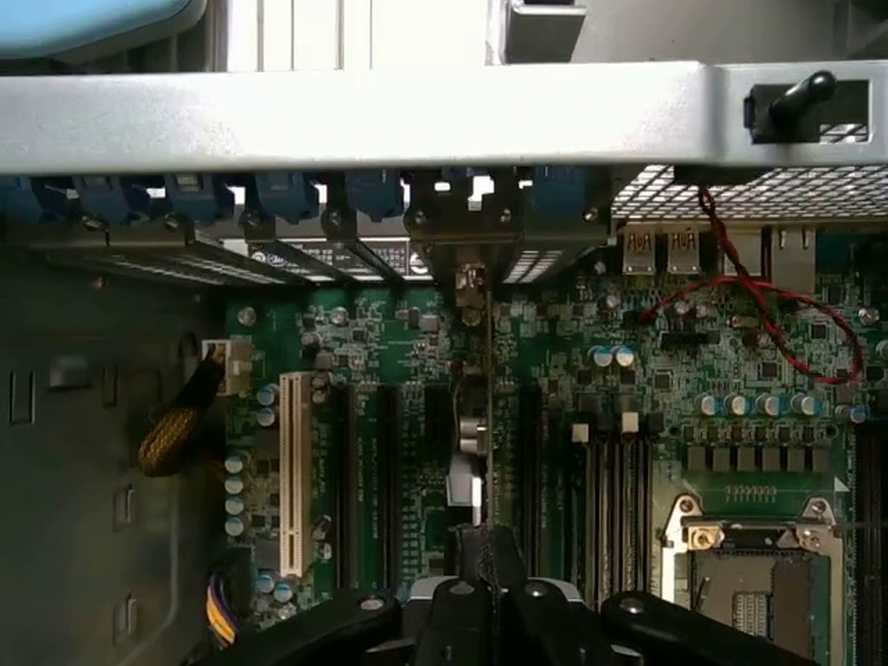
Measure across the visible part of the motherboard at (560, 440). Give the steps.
Actual size: about 28.0 cm
Edges: (227, 429), (867, 451)
Size in pixels = sqrt((867 - 227)^2 + (451 - 429)^2) = 640 px
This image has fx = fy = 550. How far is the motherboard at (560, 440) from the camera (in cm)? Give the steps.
Depth = focal length * actual size / size in pixels = 550 * 28.0 / 640 = 24.1 cm
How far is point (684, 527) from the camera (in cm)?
23.4
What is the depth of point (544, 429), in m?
0.239
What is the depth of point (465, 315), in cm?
23.9
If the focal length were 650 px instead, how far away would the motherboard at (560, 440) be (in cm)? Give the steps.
Depth = focal length * actual size / size in pixels = 650 * 28.0 / 640 = 28.4 cm
